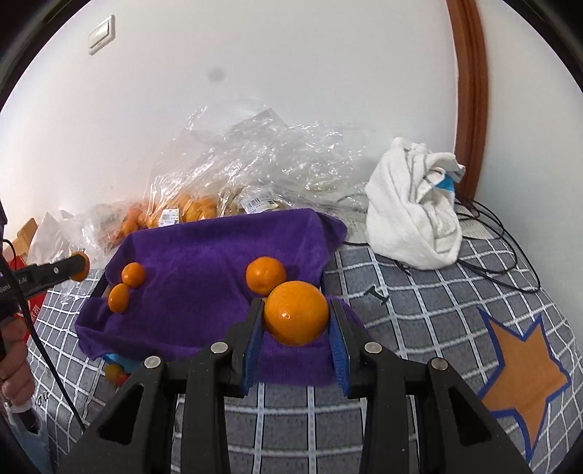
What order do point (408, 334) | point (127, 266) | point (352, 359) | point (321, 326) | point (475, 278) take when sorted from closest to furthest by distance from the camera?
point (352, 359), point (321, 326), point (408, 334), point (475, 278), point (127, 266)

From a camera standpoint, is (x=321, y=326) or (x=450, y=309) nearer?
(x=321, y=326)

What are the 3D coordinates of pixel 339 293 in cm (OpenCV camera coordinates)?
(4.8, 4.9, 23.9)

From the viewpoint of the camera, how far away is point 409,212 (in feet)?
0.740

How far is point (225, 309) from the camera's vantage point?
23.1 centimetres

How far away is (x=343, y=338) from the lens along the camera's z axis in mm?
85

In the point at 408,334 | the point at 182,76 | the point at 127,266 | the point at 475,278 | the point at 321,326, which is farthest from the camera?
the point at 182,76

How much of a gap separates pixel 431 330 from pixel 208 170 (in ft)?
1.421

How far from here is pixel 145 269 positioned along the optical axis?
0.967 feet

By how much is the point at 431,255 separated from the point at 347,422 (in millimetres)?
188

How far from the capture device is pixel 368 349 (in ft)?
0.251

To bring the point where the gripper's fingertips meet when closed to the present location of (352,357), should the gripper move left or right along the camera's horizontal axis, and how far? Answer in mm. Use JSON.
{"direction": "right", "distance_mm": 20}

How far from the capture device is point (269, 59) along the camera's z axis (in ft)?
0.983

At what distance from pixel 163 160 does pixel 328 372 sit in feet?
1.479

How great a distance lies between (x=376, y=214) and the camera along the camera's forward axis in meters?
0.274

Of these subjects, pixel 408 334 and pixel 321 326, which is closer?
pixel 321 326

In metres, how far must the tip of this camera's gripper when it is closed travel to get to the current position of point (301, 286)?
0.023

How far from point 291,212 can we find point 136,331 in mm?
261

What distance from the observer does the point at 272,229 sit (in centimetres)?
31.1

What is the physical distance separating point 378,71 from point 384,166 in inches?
9.30

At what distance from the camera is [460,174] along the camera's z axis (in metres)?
0.293

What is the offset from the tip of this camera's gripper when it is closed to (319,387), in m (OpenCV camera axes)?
(0.018, 0.081, 0.034)

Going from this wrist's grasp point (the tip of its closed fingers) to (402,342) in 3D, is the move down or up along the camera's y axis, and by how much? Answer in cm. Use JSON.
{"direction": "down", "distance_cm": 4.7}

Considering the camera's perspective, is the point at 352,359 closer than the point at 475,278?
Yes

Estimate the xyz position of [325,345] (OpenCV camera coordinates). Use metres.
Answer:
(0.022, 0.073, 0.158)

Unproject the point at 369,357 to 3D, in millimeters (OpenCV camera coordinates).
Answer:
(27, 40, 72)

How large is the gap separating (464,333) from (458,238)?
126 millimetres
